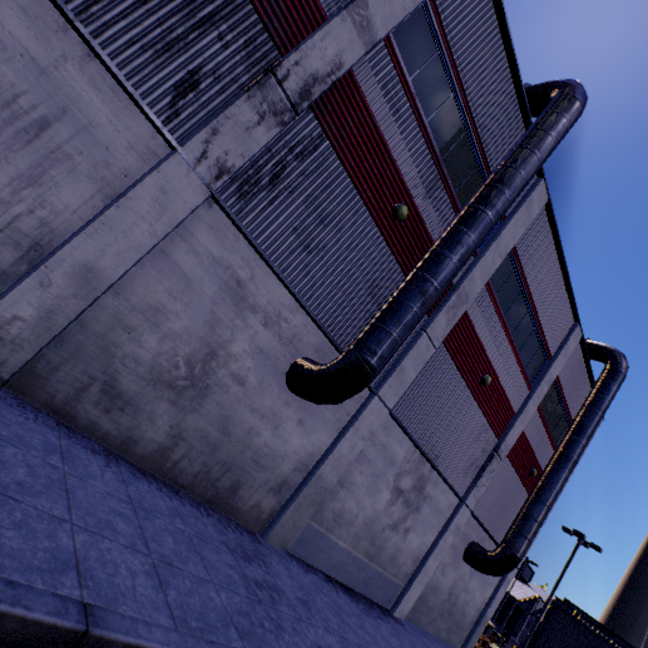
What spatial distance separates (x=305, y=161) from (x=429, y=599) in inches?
696

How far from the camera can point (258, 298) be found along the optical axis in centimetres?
906

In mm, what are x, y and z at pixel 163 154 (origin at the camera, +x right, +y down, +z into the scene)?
(-2900, -3069, 7324)

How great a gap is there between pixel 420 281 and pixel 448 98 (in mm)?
5656

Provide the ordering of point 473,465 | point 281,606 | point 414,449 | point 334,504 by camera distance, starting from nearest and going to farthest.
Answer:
point 281,606
point 334,504
point 414,449
point 473,465

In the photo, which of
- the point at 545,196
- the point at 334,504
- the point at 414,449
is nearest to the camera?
the point at 334,504

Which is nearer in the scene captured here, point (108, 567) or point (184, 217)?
point (108, 567)

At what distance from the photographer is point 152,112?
7.08 meters

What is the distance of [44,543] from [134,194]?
5346 mm

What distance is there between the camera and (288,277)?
9391 millimetres

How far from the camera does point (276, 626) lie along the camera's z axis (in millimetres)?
6530

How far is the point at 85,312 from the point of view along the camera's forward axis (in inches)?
282

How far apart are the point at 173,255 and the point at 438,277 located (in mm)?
5945

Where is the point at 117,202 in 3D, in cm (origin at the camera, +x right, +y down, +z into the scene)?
(-351, -207, 689)

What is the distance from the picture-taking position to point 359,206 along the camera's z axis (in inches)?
398

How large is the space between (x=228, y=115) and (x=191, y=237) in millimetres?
2395

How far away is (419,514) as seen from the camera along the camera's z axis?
583 inches

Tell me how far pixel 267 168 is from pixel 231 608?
26.0ft

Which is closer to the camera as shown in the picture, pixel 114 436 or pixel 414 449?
pixel 114 436

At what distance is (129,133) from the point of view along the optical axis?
6951 millimetres

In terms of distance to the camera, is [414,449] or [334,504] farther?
[414,449]

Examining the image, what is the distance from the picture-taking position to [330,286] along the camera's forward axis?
10.1 metres

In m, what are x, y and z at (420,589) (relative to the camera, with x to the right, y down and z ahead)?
(3.81, 10.42, 15.64)
